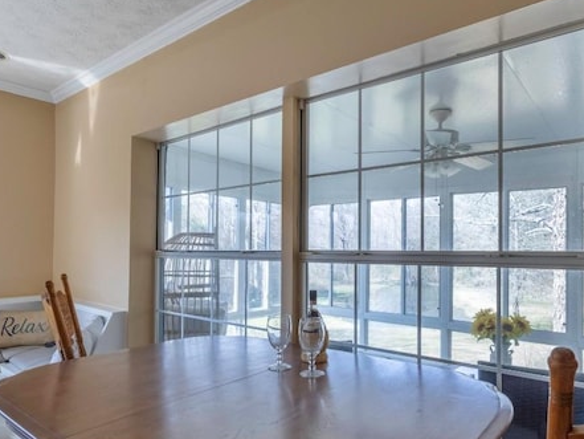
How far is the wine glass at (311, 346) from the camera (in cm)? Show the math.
Opposite edges: (311, 315), (311, 378)
Actual size ≈ 21.2 cm
Size in the image = 378 − 315 = 63 px
Focal length ≈ 400 px
Distance from the camera = focal length × actual size ÷ size in the image = 400 × 21.2 ÷ 63 = 134.6 cm
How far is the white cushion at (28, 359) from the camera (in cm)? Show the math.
Opposite edges: (5, 366), (57, 351)
Actual size ≈ 38.7 cm
Size in the image = √((57 − 5)² + (366 − 351)²) = 54 px
Distance from the camera = focal length × actual size ÷ size in the image = 400 × 38.7 ÷ 54 = 286.7 cm
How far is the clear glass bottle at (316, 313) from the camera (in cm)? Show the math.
Opposite edges: (314, 289), (306, 362)
Actual size ≈ 26.9 cm
Size in the image = √((314 − 306)² + (362 − 289)²) = 73 px
Distance from the camera = focal length × actual size ÷ size in the image = 400 × 26.9 ÷ 73 = 147.4 cm
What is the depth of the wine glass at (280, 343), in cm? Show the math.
Opposite edges: (279, 315), (279, 371)
Actual size ≈ 19.7 cm
Size in the image = 371 − 315 = 56 px
Distance from the camera = focal length × actual size ÷ size in the image = 400 × 19.7 ÷ 56 = 140.7 cm
